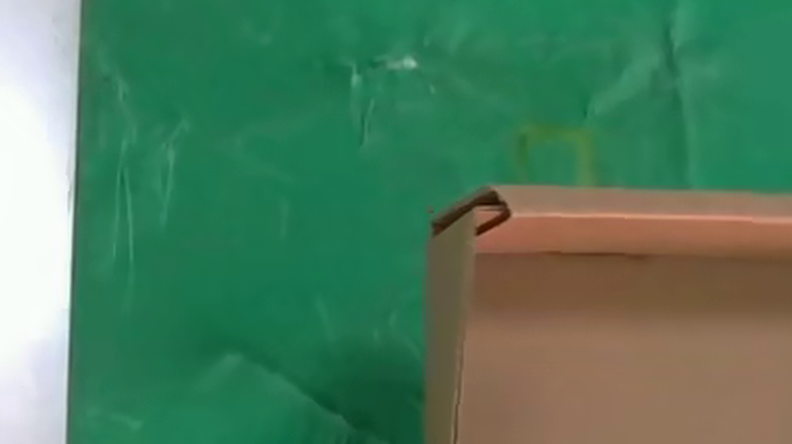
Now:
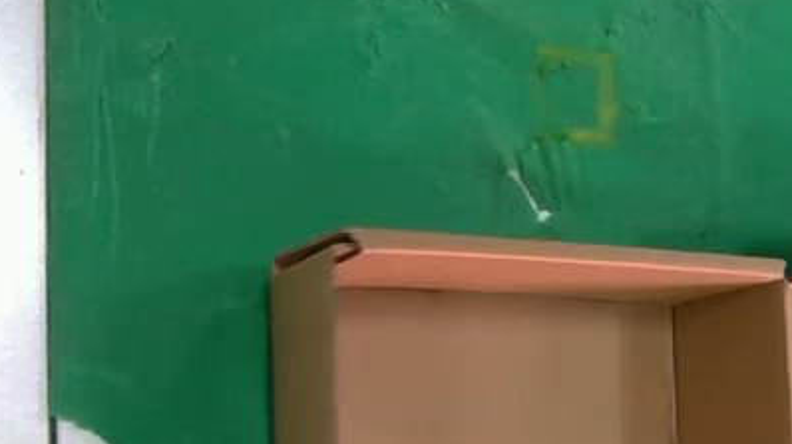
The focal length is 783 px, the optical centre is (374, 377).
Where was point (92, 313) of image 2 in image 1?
[107, 362]
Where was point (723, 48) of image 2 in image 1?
[696, 126]
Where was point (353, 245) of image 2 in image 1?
moved
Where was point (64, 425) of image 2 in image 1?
out of view
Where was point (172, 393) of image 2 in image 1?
[175, 433]
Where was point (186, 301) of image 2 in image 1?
[190, 352]
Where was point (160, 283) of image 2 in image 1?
[168, 336]
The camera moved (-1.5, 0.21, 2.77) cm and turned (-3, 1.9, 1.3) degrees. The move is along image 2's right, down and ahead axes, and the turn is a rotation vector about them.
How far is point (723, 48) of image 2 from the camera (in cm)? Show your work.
Match in image 1: (696, 126)
Lens distortion: small
Without the rotation = (696, 126) rotated by (3, -1.9, -1.3) degrees = (665, 77)
Parallax in x = 665 - 723 = -58 px
Pixels from centre = 665 - 374 = 291 px
Depth = (focal length * move right - pixels from centre * move ahead) / parallax = (783 * (-1.5) - 291 * 2.77) / (-58) = (-1174.5 - 806.07) / (-58) = -1980.57 / (-58) = 34.1 cm
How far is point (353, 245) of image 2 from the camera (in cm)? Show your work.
Match in image 1: it moved, so can't triangulate
Depth ≈ 20.3 cm
